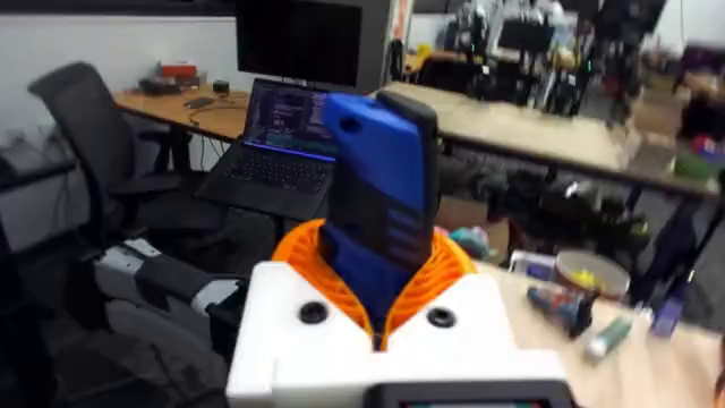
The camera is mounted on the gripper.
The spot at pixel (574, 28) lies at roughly 5.19 m from the camera.
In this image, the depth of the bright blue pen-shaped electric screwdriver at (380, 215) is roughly 0.16 m.
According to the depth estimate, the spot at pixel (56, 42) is 1.74 m from the camera.
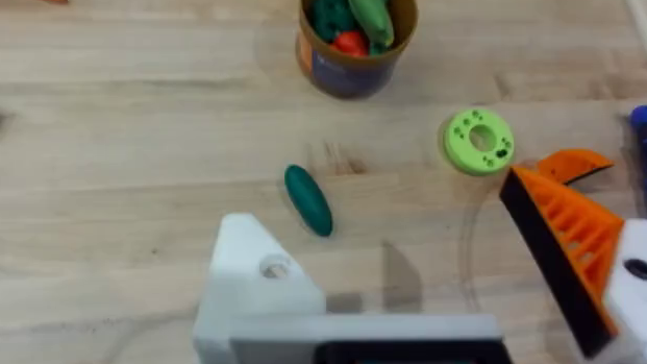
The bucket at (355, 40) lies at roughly 0.44 m from the camera.
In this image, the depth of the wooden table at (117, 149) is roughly 0.46 m.
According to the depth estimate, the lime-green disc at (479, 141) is 0.53 m from the camera.
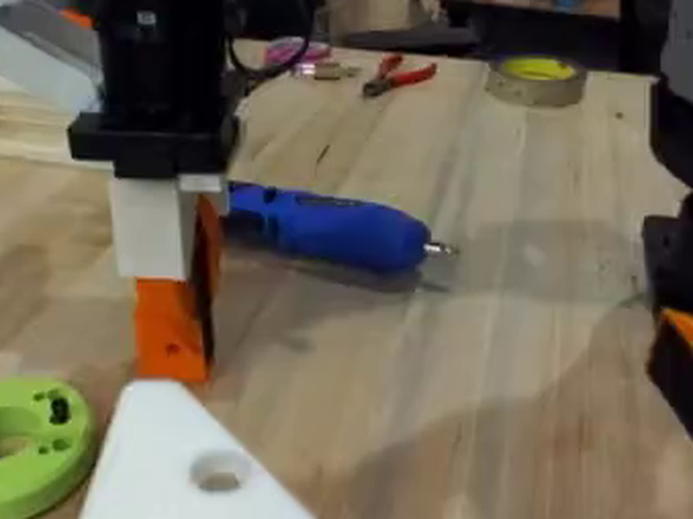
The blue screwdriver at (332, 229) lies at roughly 0.51 m from the camera.
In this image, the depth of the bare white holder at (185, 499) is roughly 0.13 m.
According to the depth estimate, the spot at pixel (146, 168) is 0.31 m from the camera.
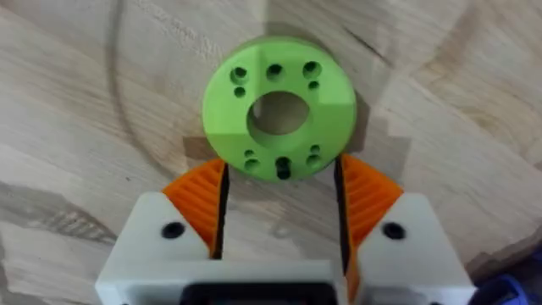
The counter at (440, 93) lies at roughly 0.19 m from the camera.
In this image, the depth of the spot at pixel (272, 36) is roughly 0.17 m.
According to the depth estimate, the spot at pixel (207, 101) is 0.17 m from the camera.
